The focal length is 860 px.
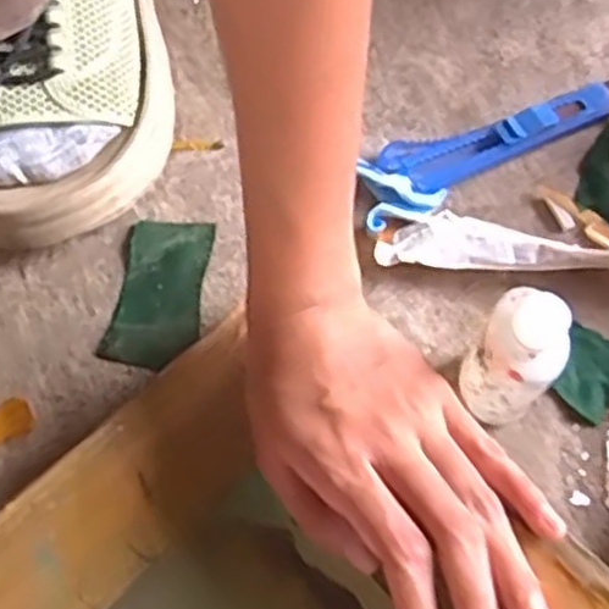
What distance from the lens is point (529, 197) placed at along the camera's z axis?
1.464 feet

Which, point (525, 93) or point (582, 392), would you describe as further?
point (525, 93)

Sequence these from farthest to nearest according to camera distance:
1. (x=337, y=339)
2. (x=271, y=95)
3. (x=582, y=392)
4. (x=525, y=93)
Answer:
1. (x=525, y=93)
2. (x=582, y=392)
3. (x=337, y=339)
4. (x=271, y=95)

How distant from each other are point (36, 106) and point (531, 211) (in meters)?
0.255

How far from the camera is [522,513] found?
0.305m

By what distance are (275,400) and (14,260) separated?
0.182m

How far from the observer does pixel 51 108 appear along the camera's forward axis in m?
0.419

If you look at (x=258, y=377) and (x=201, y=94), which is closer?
(x=258, y=377)

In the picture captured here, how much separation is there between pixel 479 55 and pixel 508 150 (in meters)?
0.070

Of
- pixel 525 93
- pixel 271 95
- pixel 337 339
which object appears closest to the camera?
pixel 271 95

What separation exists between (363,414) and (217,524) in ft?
0.257

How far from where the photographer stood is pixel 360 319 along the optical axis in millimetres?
348

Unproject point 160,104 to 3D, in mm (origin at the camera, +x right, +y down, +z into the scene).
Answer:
(-77, -107, 453)

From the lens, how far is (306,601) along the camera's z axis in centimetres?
32.6

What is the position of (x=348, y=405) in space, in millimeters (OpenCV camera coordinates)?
(16, 36, 322)

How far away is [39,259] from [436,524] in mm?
249

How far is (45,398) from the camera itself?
1.389 ft

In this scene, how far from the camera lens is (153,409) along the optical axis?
38.6cm

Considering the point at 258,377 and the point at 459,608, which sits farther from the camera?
the point at 258,377

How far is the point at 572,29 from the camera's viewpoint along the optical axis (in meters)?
0.481

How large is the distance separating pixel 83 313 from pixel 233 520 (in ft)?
0.460

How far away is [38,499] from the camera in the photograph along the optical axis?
376mm

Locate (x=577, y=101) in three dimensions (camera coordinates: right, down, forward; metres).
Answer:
(0.148, -0.109, 0.452)
